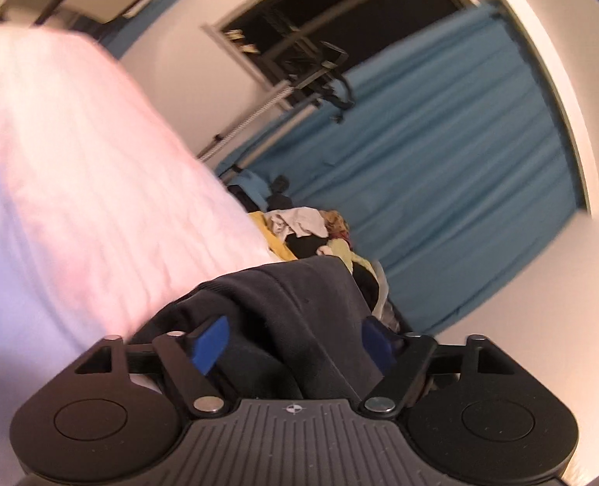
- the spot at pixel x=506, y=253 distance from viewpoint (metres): 1.64
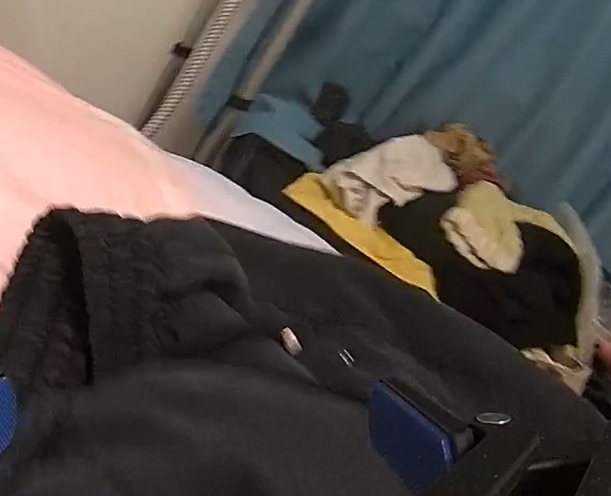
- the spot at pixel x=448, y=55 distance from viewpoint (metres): 1.47
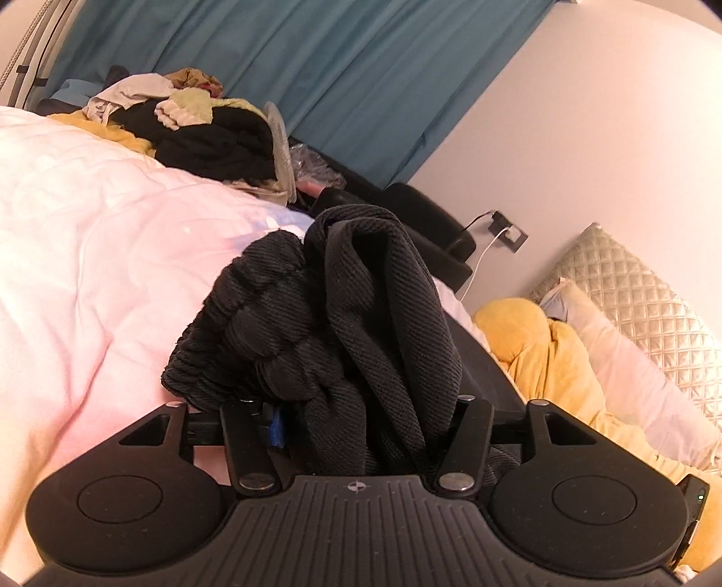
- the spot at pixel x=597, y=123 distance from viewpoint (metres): 1.02
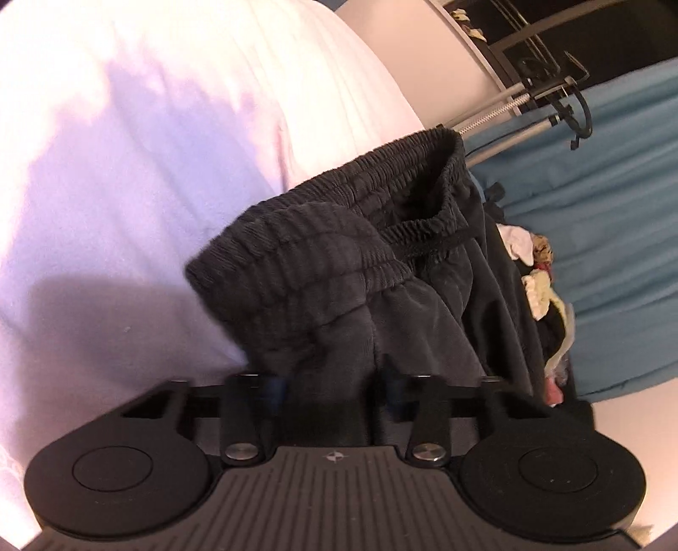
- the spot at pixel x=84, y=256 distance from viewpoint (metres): 0.10
